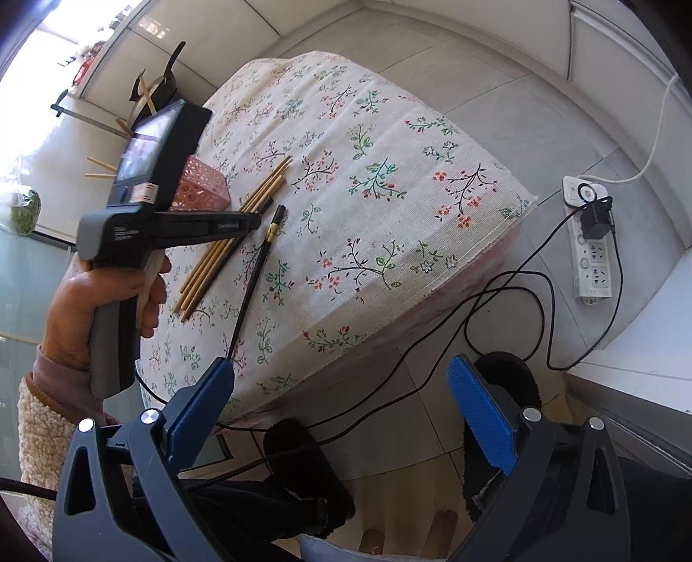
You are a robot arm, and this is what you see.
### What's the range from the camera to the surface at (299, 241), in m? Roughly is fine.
0.25 metres.

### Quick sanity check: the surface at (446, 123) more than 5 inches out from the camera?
Yes.

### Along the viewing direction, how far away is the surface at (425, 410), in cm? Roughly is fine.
41 centimetres.

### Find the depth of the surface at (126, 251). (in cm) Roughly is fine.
12 centimetres.

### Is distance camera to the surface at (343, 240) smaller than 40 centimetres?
Yes.

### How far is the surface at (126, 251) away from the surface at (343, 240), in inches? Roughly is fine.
7 inches.

